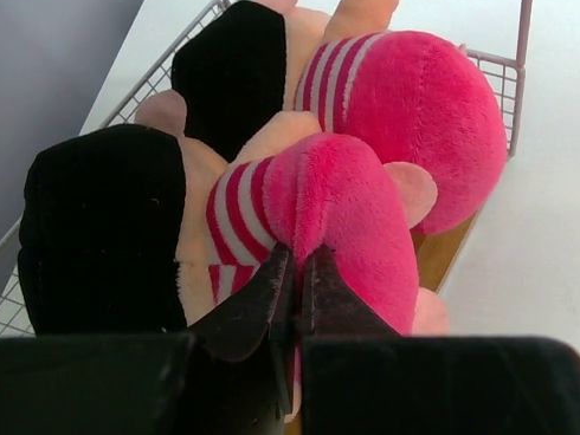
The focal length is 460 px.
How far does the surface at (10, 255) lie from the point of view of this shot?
36.9cm, roughly.
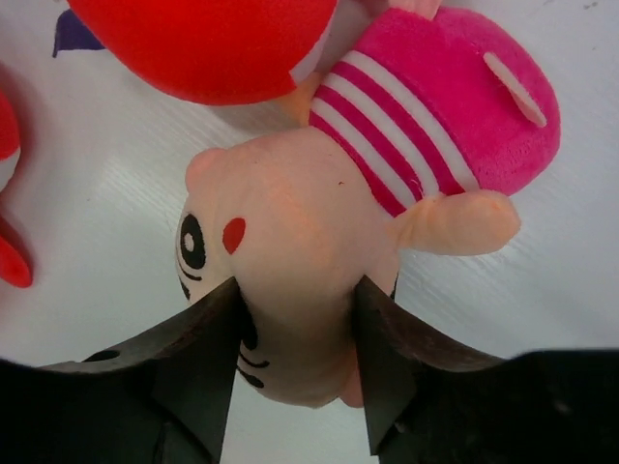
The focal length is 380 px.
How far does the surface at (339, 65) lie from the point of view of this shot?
15.3cm, roughly.
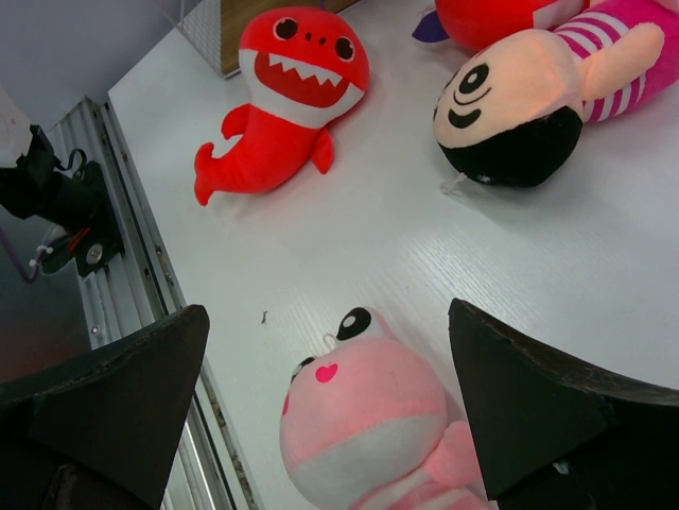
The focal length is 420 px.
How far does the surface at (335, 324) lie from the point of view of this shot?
35.2cm, roughly.
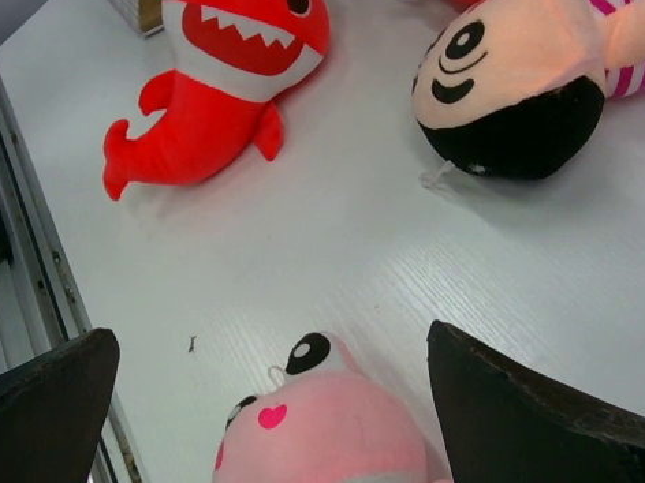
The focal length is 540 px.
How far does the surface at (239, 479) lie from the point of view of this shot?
24.5cm, roughly.
